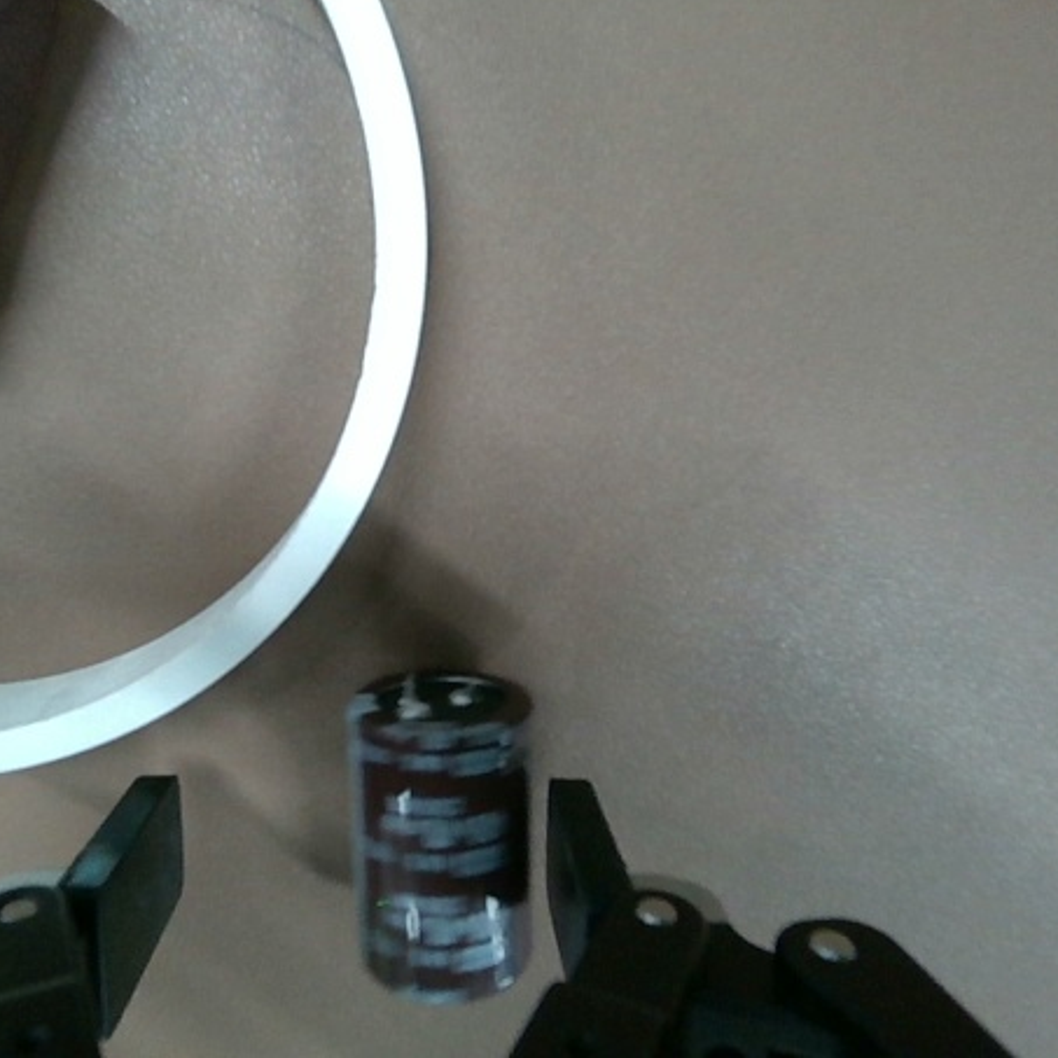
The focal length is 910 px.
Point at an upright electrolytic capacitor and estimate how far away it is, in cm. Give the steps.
Position in the image: (444, 830)
Opposite edges: (436, 1003), (439, 673)
Span in pixels = √((439 - 436)² + (1003 - 673)²) = 330 px
Physical span ≈ 5.2 cm
Depth = focal length × physical span / span in pixels = 910 × 5.2 / 330 = 14.3 cm
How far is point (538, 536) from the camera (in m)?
0.159
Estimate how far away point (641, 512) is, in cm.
15.8
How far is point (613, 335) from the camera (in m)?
0.153
